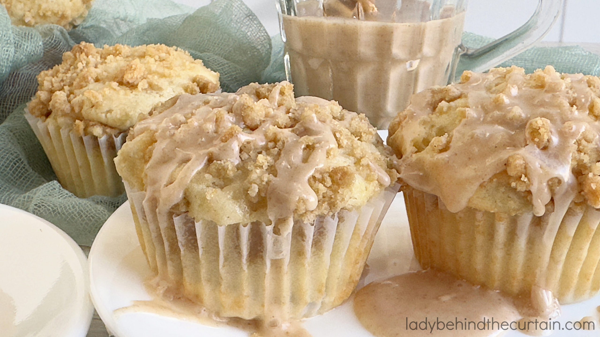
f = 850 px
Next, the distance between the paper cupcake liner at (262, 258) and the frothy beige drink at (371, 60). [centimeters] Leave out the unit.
13.0

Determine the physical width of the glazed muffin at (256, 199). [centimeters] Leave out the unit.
7.1

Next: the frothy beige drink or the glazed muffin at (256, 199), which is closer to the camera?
glazed muffin

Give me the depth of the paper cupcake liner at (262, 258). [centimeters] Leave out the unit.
22.6

